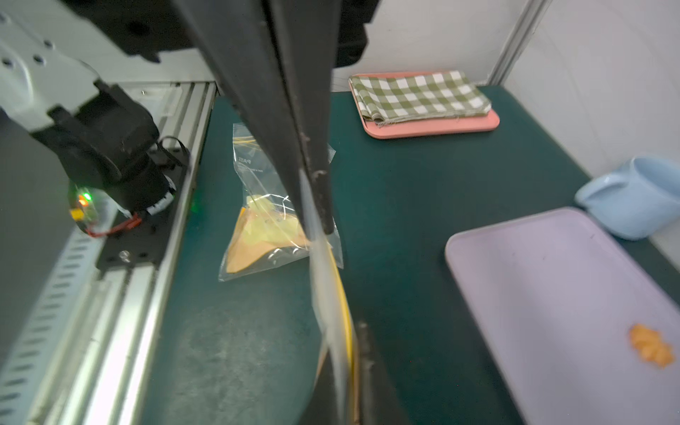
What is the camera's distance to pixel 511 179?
17.66 inches

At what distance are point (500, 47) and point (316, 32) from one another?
0.79 m

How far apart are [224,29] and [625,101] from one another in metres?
0.66

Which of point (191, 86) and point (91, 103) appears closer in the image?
point (91, 103)

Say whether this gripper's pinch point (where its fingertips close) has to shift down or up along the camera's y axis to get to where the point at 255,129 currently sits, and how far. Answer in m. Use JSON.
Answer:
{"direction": "up", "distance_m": 0.073}

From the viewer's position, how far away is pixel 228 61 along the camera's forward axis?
0.207 feet

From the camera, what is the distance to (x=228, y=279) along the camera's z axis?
0.996 ft

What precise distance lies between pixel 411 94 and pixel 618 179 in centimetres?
39.4

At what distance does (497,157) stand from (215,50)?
0.54 m

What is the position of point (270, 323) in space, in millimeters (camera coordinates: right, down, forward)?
(-91, 126, 278)

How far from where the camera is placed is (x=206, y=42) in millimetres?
60

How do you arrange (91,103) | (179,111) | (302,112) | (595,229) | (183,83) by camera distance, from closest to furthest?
(302,112) < (91,103) < (595,229) < (179,111) < (183,83)

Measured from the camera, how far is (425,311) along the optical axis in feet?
0.98

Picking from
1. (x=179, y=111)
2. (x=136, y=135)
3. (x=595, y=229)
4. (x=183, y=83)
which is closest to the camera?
(x=136, y=135)

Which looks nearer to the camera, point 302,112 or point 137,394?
point 302,112

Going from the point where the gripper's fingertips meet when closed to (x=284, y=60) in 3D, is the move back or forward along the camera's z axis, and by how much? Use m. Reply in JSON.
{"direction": "back", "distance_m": 0.028}

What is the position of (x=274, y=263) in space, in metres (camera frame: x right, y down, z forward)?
(-0.099, 0.070, 0.318)

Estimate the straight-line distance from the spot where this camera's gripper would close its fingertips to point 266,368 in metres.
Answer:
0.21

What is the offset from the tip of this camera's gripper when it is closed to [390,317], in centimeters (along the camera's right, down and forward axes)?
(5.1, 7.5, 19.7)

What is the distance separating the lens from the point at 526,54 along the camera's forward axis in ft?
2.01

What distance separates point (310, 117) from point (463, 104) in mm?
596

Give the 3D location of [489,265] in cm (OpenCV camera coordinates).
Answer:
(19.9, 7.7, 34.0)

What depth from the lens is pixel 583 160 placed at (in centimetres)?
50.0

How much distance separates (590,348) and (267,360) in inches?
14.91

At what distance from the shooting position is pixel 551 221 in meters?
0.40

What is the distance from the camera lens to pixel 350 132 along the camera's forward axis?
49.1 cm

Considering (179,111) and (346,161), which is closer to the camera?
(346,161)
